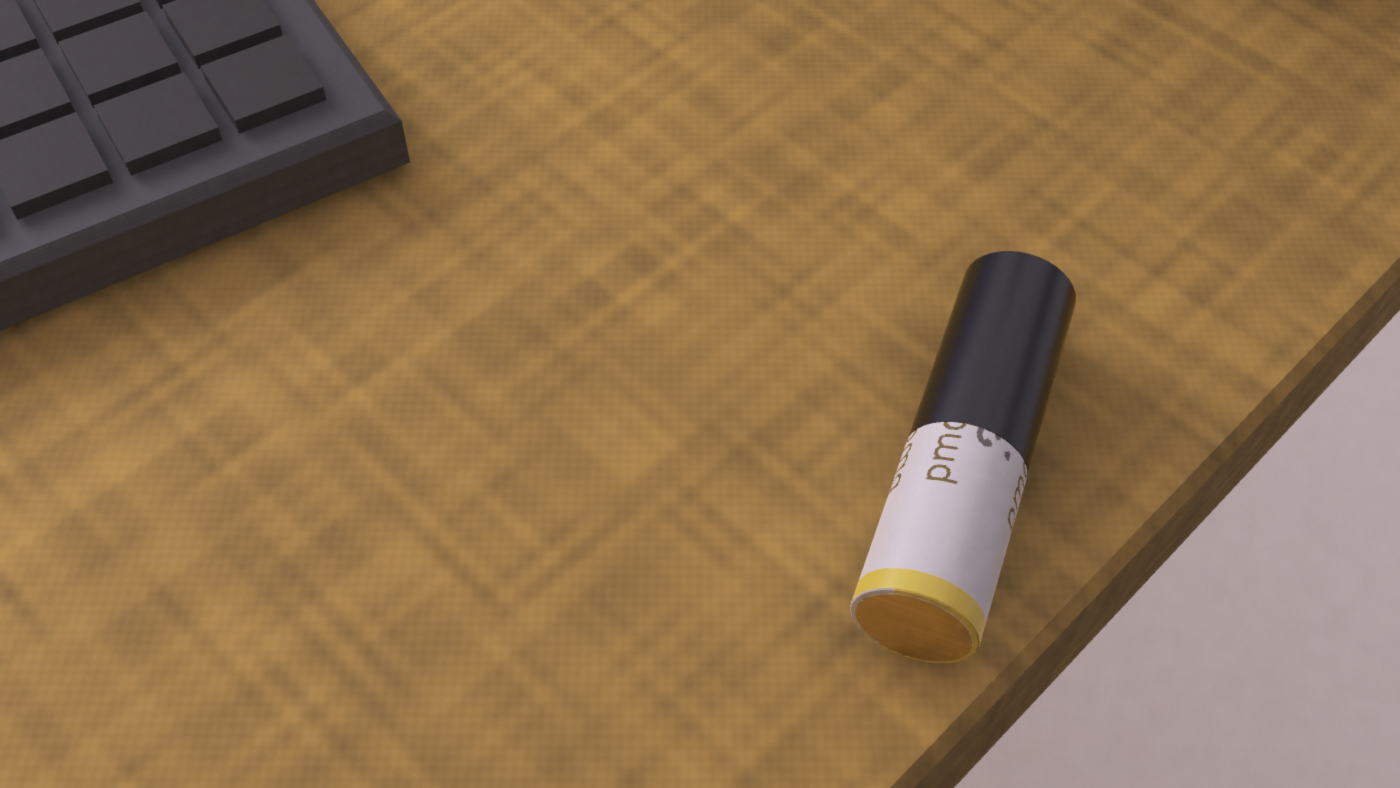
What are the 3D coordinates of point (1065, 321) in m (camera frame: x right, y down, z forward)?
(0.057, -0.011, 0.232)

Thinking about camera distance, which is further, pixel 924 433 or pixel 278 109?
pixel 278 109

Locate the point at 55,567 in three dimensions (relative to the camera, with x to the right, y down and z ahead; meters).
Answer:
(-0.095, 0.026, 0.220)

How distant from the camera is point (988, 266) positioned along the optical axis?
23.5 centimetres

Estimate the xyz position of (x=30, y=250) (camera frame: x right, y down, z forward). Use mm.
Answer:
(-107, -23, 238)

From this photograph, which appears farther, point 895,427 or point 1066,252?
point 1066,252

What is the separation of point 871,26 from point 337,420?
132 mm

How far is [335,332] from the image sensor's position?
246 millimetres

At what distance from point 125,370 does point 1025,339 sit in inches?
5.63

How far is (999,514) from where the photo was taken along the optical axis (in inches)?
8.22

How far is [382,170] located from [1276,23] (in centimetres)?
17.6

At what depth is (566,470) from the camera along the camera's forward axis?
23.1cm

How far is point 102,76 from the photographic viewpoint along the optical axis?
258mm

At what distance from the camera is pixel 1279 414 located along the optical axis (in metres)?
0.250

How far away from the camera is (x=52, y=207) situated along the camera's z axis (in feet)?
0.799

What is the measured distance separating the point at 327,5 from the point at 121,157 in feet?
0.210

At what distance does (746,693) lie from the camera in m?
0.209

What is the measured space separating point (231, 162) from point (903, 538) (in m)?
0.130

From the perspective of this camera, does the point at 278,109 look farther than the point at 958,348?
Yes

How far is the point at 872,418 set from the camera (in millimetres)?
237

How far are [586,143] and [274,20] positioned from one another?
59mm
